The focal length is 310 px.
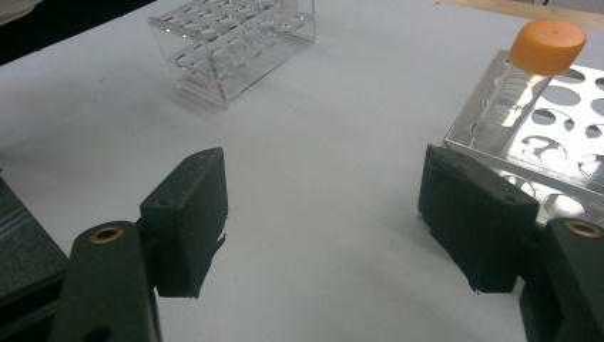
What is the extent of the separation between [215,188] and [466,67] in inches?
12.56

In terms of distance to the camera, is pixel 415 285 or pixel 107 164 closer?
pixel 415 285

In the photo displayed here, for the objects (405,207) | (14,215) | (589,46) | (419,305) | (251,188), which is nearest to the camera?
(419,305)

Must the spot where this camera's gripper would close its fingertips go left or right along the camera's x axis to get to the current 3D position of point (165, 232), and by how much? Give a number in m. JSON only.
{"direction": "left", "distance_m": 0.040}

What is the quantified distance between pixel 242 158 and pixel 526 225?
21.6cm

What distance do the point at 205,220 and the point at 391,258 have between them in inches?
5.65

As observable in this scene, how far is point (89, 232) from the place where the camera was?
0.225 feet

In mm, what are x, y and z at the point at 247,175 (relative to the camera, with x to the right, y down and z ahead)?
(-44, 4, 248)

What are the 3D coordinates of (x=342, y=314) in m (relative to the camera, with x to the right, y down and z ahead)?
(0.023, 0.081, 0.175)

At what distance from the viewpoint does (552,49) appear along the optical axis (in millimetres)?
107

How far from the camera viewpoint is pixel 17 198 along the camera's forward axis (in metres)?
0.253

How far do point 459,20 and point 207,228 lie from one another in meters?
0.424

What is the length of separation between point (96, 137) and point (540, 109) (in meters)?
0.349

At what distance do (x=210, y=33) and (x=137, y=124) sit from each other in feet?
0.379

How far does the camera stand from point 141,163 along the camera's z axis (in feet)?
0.878

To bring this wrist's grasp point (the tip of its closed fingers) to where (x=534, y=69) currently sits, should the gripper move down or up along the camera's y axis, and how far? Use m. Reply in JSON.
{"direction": "up", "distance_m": 0.044}

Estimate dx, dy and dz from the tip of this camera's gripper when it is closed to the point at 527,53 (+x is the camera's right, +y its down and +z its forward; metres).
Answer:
(0.074, -0.050, 0.000)

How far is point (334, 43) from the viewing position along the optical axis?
1.218 ft

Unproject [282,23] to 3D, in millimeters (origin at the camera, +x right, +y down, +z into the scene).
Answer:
(-20, -155, 325)

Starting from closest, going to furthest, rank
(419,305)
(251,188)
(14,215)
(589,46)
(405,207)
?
(419,305)
(405,207)
(251,188)
(589,46)
(14,215)

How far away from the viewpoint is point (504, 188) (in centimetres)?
7.5

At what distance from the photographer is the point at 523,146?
0.487 feet

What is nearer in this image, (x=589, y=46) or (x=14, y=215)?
(x=589, y=46)

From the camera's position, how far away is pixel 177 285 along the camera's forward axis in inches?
2.88

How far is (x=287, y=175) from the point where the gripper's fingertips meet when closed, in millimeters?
134

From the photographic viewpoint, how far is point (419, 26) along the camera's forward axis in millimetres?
383
